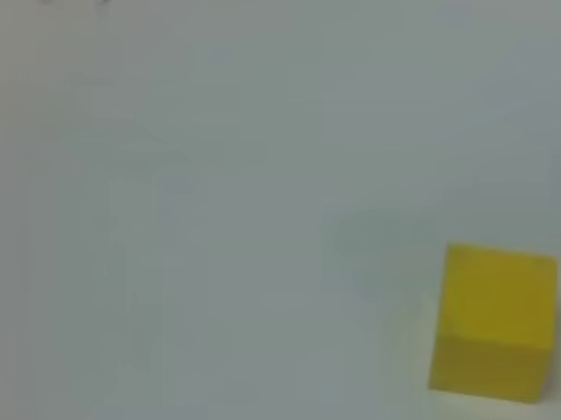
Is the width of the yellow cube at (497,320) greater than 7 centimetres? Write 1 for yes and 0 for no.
0
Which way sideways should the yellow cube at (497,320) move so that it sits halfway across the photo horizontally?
left
